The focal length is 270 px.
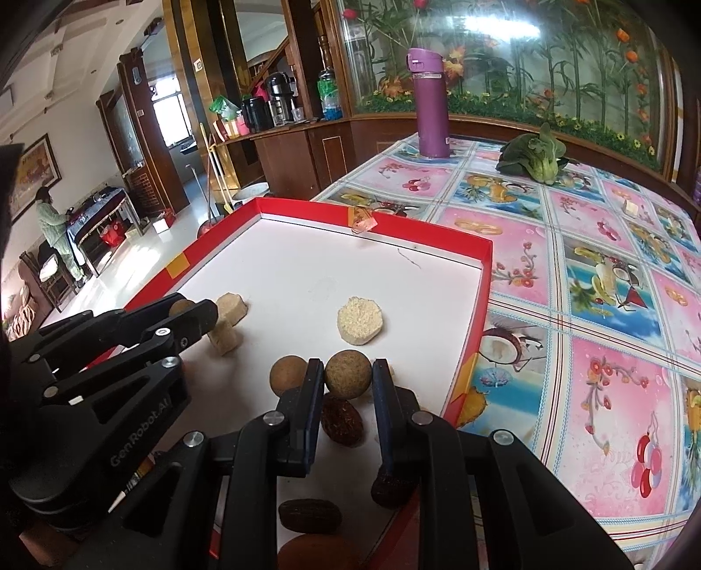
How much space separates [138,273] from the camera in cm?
193.6

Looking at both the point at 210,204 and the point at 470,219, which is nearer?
the point at 470,219

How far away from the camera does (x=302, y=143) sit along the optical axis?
1271mm

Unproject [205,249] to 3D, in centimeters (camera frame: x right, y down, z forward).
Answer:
(-14.8, -4.9, 25.2)

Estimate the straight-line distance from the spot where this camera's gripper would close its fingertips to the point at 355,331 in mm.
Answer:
34

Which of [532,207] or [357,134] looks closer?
[532,207]

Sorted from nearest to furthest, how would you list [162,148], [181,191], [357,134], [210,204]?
[357,134] < [210,204] < [162,148] < [181,191]

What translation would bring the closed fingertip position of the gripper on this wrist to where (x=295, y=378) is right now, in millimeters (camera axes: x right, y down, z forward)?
(-28, 6, 5)

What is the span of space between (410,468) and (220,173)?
2.18 meters

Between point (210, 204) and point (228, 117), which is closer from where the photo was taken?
point (228, 117)

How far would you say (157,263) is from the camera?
1969 mm

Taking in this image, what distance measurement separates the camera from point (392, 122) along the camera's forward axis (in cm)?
112.8

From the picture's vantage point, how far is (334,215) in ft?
0.84

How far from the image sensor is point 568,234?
0.741ft

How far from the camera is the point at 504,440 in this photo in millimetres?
61

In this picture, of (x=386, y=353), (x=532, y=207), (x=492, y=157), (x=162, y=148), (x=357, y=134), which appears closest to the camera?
(x=386, y=353)

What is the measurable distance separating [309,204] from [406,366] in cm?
19.0

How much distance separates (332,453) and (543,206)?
0.37m

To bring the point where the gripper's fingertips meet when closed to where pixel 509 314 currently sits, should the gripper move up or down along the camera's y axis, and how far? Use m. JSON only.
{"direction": "up", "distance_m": 0.024}

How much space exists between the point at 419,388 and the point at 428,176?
345mm

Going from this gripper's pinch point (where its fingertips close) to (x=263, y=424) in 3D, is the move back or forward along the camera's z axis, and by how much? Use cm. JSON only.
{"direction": "back", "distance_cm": 5.8}

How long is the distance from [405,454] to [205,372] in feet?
0.49

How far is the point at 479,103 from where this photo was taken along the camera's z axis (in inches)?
36.39

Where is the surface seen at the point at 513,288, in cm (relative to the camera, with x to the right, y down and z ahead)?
(13.5, -0.6, 18.9)

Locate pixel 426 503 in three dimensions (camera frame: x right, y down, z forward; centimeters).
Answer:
(1.8, 4.7, 4.7)

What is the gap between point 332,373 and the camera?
0.379 ft

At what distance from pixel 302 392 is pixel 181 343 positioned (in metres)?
0.07
